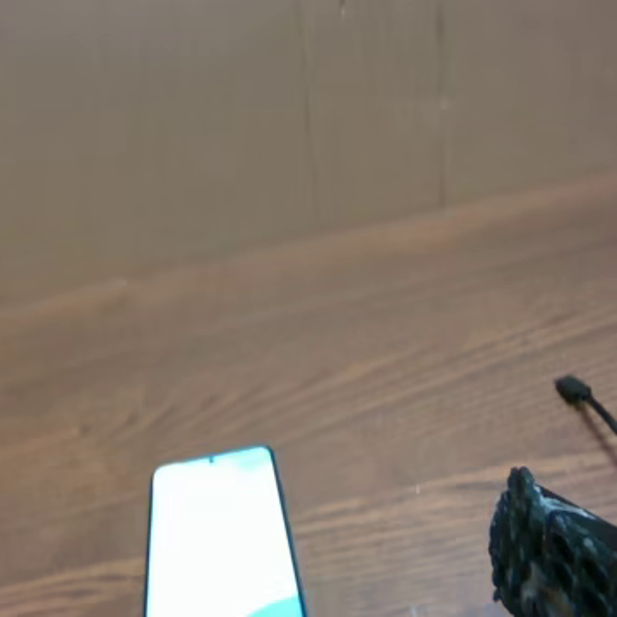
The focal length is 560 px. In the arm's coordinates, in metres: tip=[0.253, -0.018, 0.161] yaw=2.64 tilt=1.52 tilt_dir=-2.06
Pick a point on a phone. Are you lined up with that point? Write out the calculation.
Phone: at (223, 563)
Where the gripper would land if lowered straight down: below the image
Offset right in the image ≈ -0.034 m
Offset up in the image ≈ 0.112 m
Image right, in the arm's axes = (cos(yaw), sin(yaw)) = (cos(2.64), sin(2.64)) = (-0.877, 0.481)
Image up, in the arm's axes = (-sin(yaw), cos(yaw)) = (-0.481, -0.877)
Move = offset right * image right + offset up * image up = -0.034 * (-0.877, 0.481) + 0.112 * (-0.481, -0.877) = (-0.024, -0.115) m
Goal = tip + move = (0.253, -0.018) + (-0.024, -0.115) = (0.229, -0.133) m
Length of the move = sqrt((-0.024)^2 + (-0.115)^2) = 0.117 m
Lined up (within 0.02 m)? 0.117 >= 0.02, so no
